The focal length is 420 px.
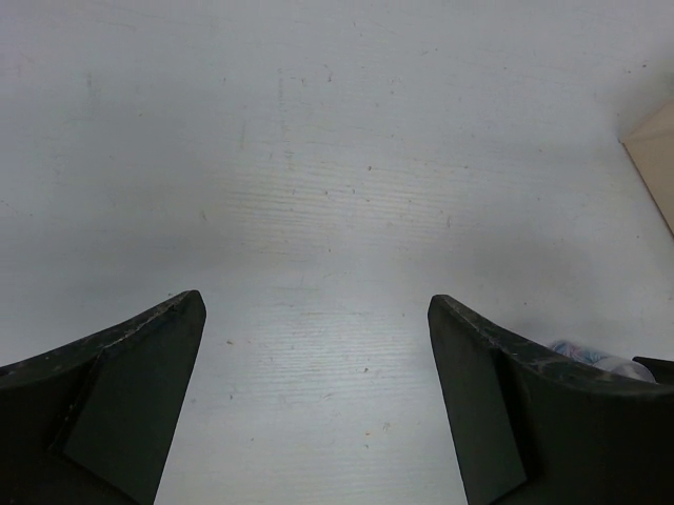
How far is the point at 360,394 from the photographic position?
0.937ft

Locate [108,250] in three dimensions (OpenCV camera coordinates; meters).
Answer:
(-0.130, -0.003, 0.243)

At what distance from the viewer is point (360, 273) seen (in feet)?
0.918

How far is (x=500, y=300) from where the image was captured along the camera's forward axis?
30.6 cm

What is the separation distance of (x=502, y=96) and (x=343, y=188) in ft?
0.451

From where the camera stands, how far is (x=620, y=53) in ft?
1.039

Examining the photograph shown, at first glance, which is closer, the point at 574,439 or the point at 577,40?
the point at 574,439

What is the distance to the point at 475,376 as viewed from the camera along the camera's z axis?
0.103 metres

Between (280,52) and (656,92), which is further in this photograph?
(656,92)

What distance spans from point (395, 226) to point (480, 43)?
0.473ft

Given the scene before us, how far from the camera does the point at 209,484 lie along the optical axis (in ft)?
0.872

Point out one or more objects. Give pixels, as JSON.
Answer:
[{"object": "clear tub", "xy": [590, 352]}]

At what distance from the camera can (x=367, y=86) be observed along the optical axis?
0.272 m

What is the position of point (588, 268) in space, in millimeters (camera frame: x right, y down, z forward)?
(204, 10, 323)

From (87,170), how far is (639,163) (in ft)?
1.290

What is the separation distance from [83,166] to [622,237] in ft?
1.281

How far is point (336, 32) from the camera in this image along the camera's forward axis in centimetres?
26.5

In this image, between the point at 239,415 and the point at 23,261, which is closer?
the point at 23,261
